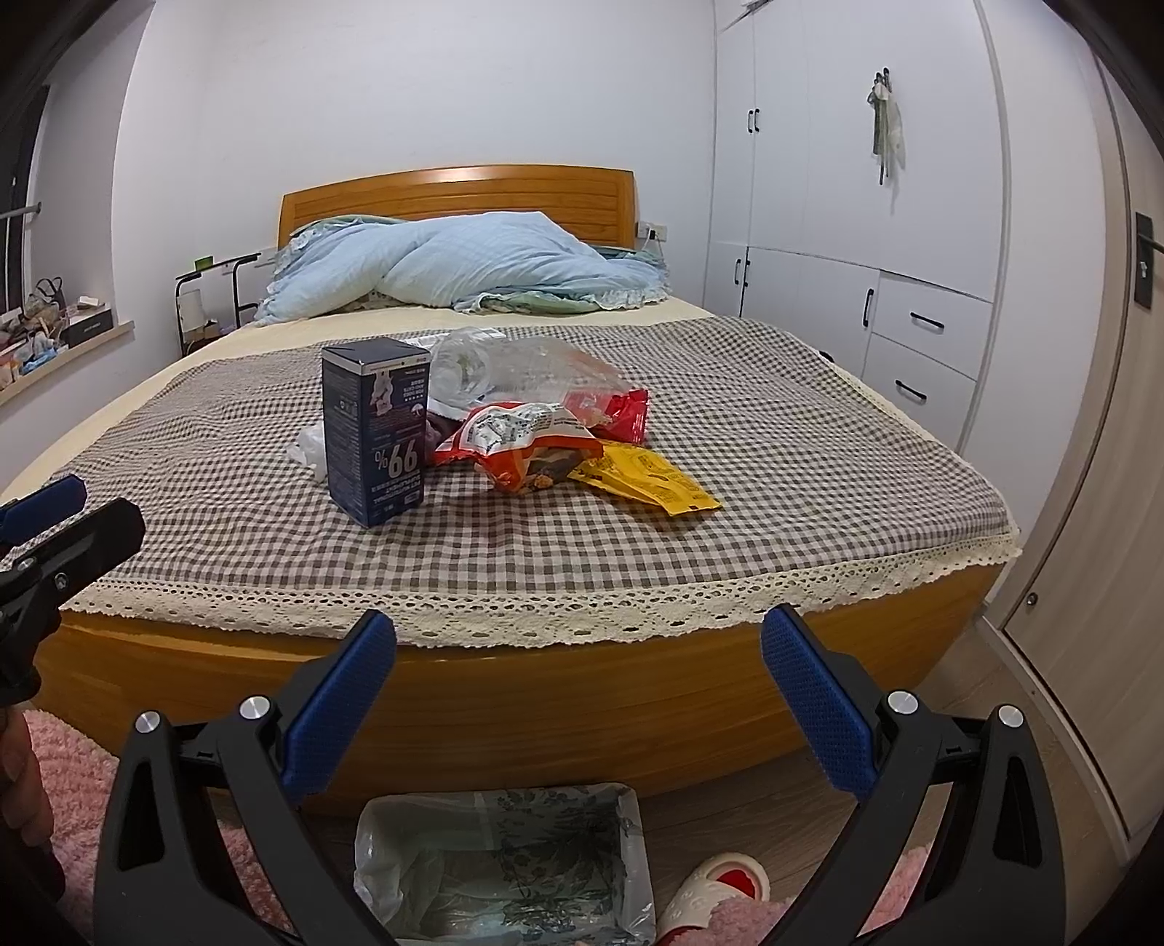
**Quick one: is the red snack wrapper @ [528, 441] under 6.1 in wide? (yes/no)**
yes

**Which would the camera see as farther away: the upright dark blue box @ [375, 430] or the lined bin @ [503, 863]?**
the lined bin

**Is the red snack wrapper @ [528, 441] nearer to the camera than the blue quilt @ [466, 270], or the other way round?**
the red snack wrapper

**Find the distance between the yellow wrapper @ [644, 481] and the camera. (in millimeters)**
377 mm

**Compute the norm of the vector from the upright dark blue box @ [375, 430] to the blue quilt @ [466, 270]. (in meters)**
1.107 m

